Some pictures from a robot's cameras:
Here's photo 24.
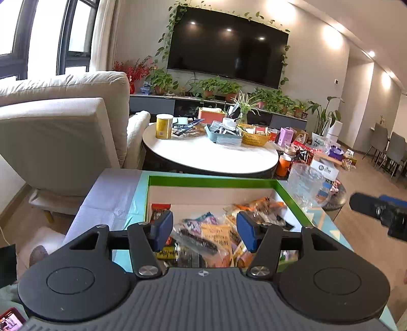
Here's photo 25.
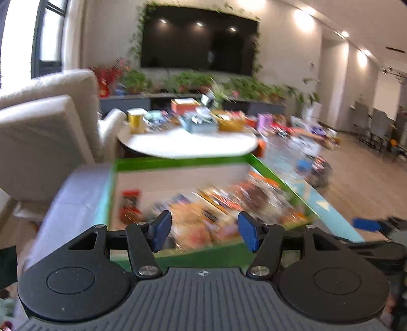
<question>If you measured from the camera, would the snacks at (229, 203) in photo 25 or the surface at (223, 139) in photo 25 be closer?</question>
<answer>snacks at (229, 203) in photo 25</answer>
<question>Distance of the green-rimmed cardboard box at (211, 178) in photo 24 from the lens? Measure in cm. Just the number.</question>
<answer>37.1</answer>
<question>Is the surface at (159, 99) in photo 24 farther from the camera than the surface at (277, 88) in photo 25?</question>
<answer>nope</answer>
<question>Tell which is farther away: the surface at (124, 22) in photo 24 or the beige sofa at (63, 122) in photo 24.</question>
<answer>surface at (124, 22) in photo 24</answer>
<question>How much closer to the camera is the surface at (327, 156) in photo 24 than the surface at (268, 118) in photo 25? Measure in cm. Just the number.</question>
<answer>171.4</answer>
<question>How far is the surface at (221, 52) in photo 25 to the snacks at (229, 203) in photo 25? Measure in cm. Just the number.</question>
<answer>257.5</answer>
